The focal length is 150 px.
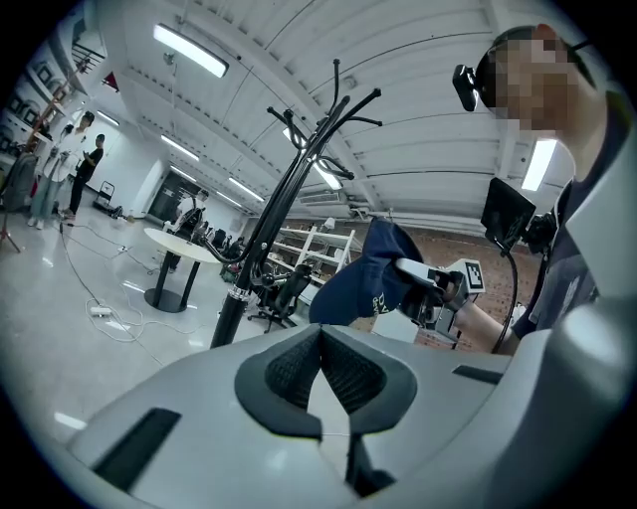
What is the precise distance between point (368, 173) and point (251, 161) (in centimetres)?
253.2

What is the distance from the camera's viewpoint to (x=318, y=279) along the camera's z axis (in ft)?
8.092

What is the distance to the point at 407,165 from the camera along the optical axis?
1771 millimetres

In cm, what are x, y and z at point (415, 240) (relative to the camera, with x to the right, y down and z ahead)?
(169.7, -20.9, 240.1)

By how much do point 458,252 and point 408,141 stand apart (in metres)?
1.822

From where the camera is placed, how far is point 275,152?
2.569 meters

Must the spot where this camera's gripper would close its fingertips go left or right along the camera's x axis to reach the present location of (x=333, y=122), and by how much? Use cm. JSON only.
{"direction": "right", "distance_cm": 3.9}

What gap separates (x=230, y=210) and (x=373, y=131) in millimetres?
5299

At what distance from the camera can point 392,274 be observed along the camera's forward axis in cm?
23.0

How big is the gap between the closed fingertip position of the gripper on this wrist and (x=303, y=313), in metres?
3.098

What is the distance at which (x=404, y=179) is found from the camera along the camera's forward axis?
79.64 inches

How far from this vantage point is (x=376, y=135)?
1.552 meters

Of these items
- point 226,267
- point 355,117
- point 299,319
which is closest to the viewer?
point 355,117

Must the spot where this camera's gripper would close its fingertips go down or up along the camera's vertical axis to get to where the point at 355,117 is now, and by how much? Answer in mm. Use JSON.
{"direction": "up", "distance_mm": 549}

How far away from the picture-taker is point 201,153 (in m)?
3.219

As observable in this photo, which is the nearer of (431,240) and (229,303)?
(229,303)

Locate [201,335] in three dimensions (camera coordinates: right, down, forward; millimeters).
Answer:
(-1229, 875, 1215)

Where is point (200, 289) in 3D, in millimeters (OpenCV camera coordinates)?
(-2055, 658, 2174)

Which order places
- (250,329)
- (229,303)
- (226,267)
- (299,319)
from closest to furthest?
(229,303)
(250,329)
(299,319)
(226,267)

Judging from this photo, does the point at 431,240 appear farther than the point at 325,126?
Yes

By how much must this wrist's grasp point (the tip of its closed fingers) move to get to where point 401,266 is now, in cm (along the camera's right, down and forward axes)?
(12.6, -2.9, 11.8)

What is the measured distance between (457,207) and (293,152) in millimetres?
3001

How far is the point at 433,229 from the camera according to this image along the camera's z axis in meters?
2.178

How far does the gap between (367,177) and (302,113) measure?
4.646 feet

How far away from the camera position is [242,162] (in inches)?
126.57

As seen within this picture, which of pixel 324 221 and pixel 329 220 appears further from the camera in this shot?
pixel 324 221

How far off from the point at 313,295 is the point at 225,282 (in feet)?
7.053
